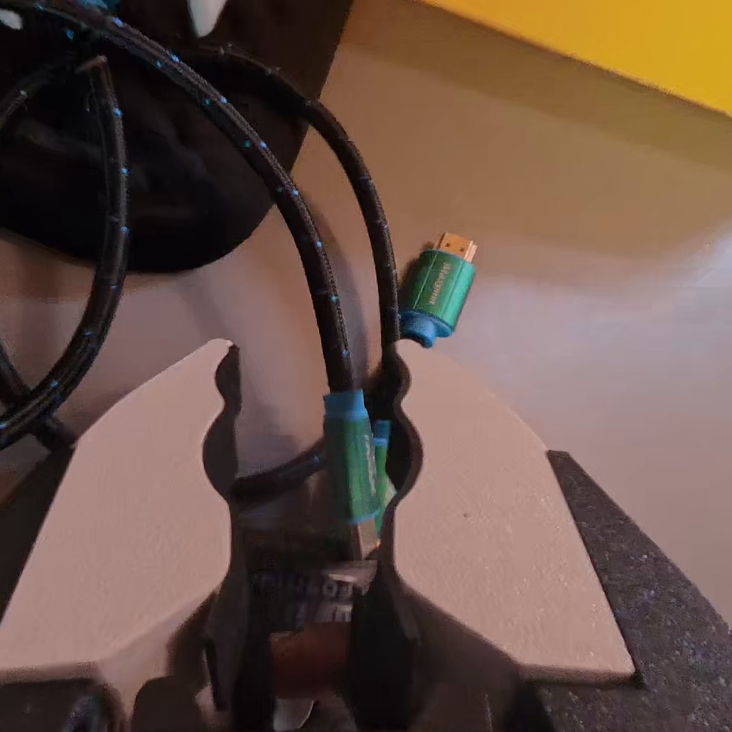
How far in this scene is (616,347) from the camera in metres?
0.234

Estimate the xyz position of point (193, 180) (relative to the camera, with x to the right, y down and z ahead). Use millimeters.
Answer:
(-48, -51, 155)

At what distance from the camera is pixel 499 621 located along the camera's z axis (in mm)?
69

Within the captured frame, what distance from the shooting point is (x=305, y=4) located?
0.615ft

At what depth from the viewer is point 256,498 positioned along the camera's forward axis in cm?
16.0

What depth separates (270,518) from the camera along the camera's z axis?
0.161 m

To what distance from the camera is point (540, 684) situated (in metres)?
0.063

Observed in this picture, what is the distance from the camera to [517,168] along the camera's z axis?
23.6 cm

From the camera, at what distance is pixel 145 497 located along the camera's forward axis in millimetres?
81

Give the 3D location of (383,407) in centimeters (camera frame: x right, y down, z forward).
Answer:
(0.4, 1.2, 17.3)

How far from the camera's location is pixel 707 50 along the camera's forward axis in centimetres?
25.8

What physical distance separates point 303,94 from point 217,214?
1.78 inches

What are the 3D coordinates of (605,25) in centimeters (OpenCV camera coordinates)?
(9.5, -13.8, 24.7)
